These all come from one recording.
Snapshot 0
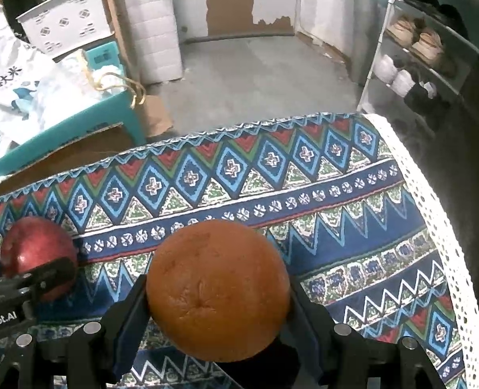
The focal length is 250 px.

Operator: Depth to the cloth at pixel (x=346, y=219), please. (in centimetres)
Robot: 20.1
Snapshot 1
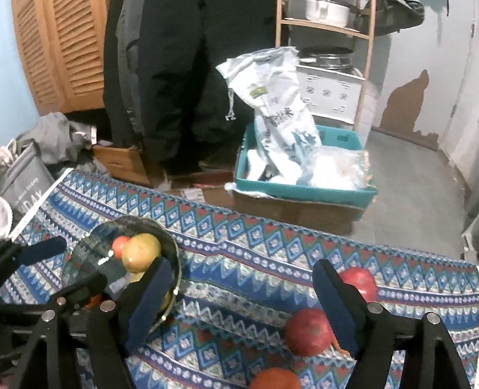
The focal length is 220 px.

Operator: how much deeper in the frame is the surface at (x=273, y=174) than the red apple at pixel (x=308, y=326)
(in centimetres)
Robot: 34.8
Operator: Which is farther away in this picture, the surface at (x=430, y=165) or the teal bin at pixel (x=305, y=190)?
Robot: surface at (x=430, y=165)
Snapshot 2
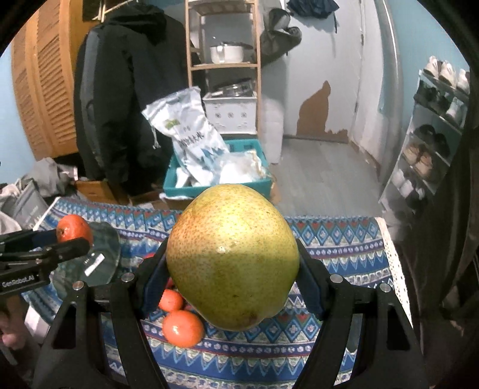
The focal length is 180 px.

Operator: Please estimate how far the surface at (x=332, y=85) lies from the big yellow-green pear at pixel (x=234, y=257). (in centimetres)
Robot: 171.4
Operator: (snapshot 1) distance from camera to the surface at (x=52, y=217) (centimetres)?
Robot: 42.8
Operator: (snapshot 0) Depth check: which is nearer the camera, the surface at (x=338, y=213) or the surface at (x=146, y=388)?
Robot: surface at (x=146, y=388)
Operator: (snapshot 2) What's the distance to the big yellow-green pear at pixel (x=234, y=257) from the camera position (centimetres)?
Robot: 7.3
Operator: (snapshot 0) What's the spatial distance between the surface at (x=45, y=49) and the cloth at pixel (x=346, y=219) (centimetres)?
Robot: 70.7
